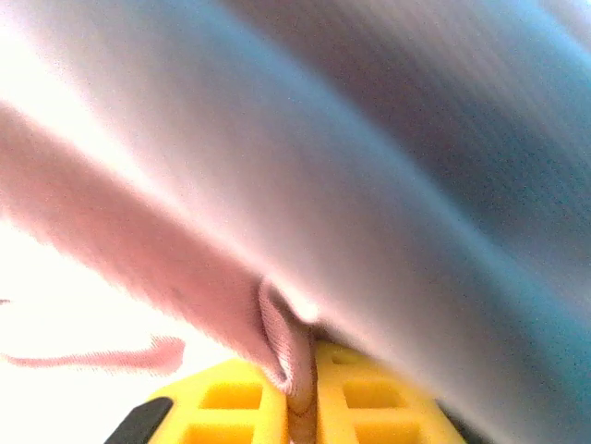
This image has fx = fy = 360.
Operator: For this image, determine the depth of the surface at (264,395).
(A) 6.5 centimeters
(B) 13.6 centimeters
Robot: (A)
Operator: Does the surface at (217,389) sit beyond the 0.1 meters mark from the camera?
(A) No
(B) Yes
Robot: (A)
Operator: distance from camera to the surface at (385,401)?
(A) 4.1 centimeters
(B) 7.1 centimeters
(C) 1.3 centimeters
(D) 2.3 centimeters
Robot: (B)
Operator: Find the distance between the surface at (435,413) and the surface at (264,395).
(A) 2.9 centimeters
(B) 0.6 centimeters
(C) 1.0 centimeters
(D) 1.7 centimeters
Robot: (A)
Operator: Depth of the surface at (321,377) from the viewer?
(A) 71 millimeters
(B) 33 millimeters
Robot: (A)
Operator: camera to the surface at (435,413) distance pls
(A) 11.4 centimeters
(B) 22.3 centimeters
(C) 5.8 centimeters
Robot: (C)
